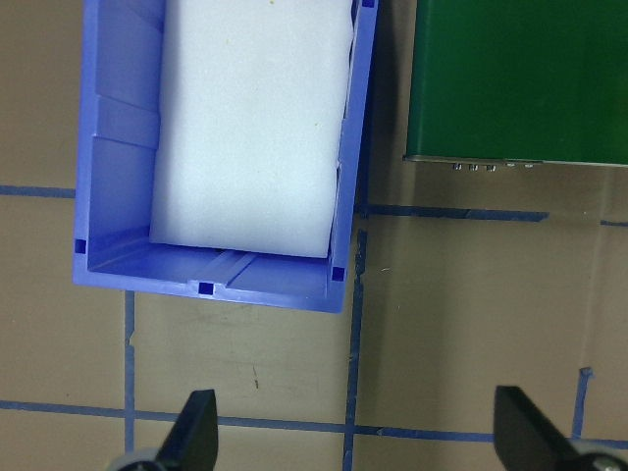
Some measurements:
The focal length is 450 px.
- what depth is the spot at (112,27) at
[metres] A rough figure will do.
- About 0.34 m.
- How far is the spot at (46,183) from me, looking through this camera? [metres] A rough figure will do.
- Its depth is about 0.47 m.
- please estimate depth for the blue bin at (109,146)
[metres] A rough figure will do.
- Around 0.35 m.
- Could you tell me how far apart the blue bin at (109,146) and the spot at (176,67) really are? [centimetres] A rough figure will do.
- Around 11 cm, point to point.
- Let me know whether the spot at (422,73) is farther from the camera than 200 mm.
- Yes.
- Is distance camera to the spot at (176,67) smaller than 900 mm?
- Yes.
